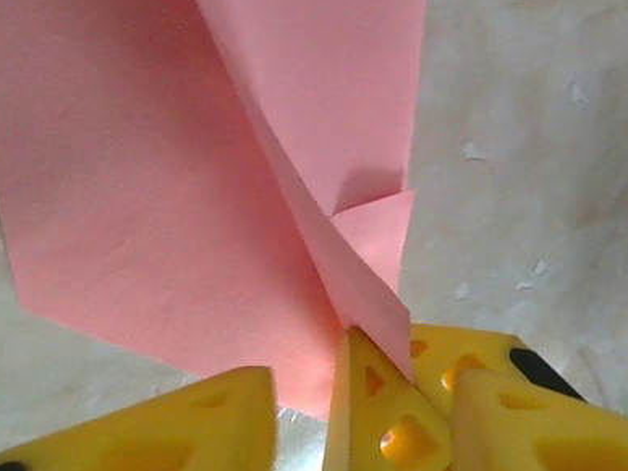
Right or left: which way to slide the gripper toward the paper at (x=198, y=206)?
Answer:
Left
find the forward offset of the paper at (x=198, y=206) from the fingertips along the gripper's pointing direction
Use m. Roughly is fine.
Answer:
Around 0.05m
